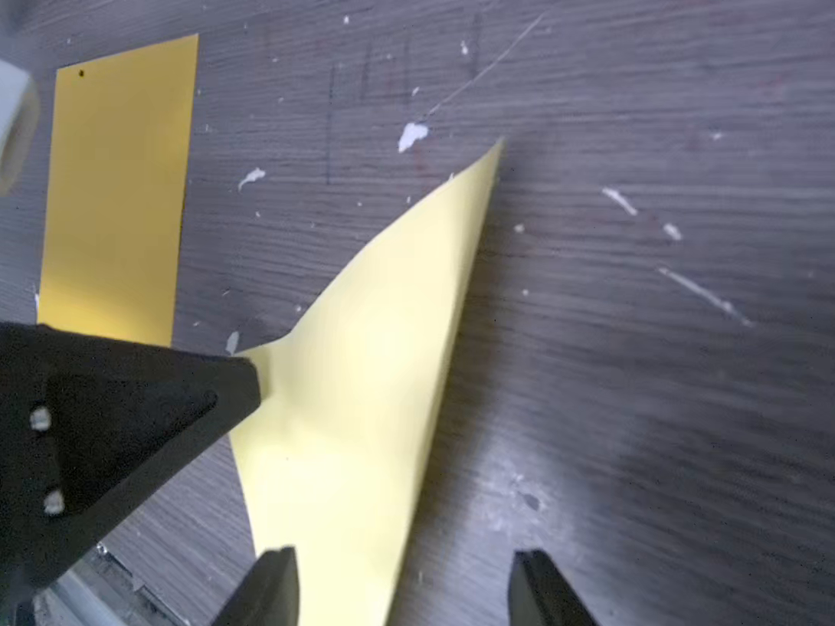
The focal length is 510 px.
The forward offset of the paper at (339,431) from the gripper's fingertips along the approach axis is 6.3cm.
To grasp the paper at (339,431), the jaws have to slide left.
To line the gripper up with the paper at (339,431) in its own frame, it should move 2.4cm to the left and 2.5cm down.
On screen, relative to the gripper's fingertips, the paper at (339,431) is higher.
